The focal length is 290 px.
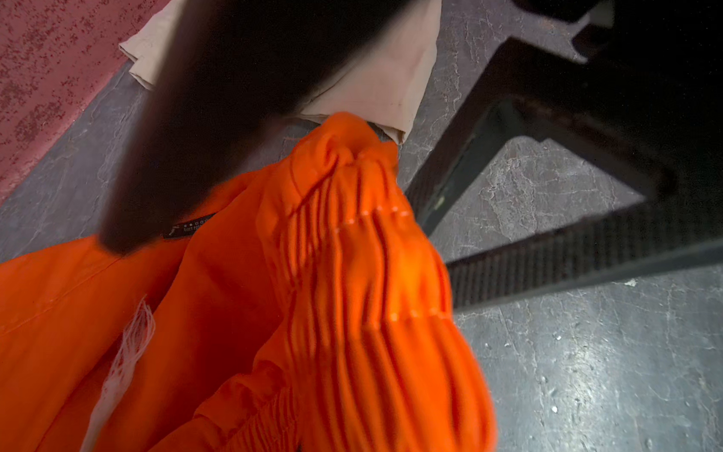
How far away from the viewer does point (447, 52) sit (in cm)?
29.7

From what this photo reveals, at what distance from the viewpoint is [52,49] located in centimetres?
27.9

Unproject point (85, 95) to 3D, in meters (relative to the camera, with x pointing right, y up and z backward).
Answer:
(-0.314, 0.139, -0.306)

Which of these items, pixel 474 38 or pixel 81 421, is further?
pixel 474 38

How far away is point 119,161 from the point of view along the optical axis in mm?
268

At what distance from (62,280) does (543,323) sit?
33.5cm

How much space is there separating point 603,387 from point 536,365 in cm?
3.6

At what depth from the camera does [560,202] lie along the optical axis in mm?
226

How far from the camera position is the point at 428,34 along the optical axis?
0.281 metres

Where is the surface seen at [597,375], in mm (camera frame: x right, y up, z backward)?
(140, -83, -183)

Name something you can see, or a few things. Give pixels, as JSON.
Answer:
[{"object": "bunched waistband", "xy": [372, 273]}]

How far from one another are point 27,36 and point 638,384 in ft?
1.837

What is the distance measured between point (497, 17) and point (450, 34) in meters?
0.054

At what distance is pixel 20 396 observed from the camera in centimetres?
16.8

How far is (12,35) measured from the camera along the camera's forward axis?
0.249m

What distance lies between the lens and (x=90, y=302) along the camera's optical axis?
191 millimetres

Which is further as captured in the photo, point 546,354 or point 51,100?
point 51,100

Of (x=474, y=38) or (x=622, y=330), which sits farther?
(x=474, y=38)
